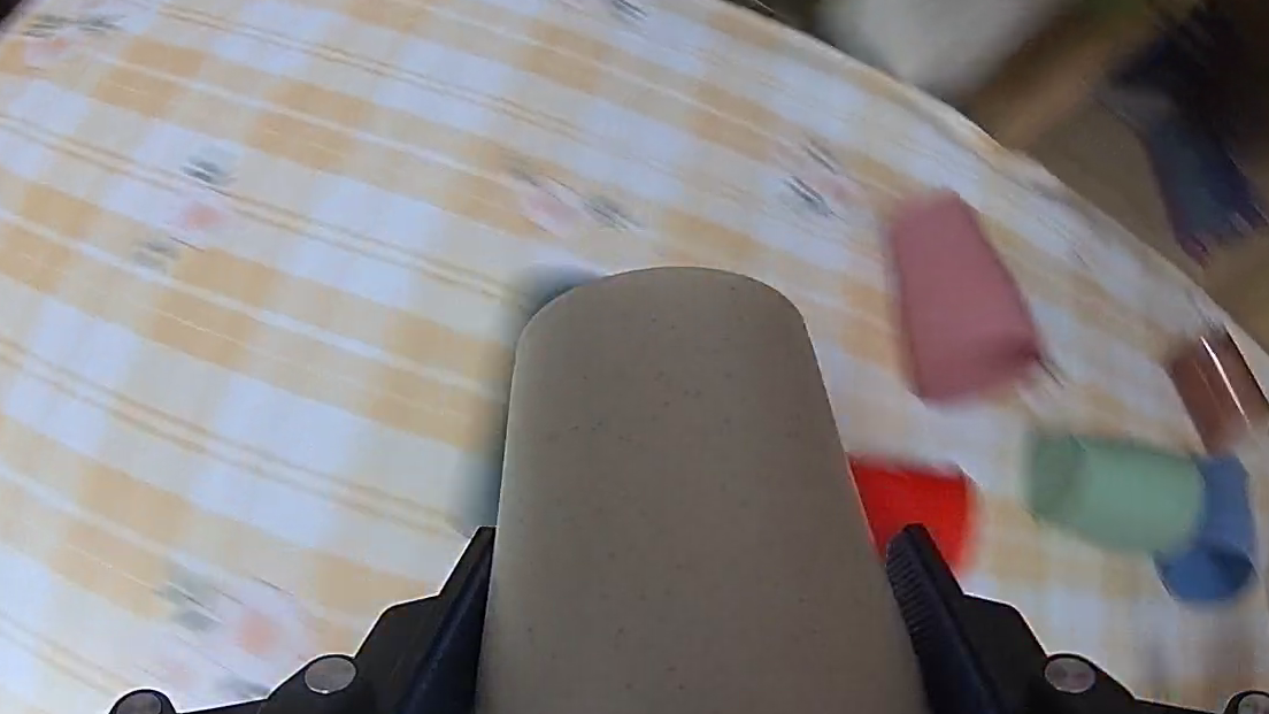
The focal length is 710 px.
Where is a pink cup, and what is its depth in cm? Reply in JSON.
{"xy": [961, 311], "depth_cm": 33.0}
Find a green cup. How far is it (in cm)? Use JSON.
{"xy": [1114, 492], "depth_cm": 33.4}
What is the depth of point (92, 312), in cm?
21.5
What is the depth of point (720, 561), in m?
0.09
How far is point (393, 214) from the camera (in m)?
0.29
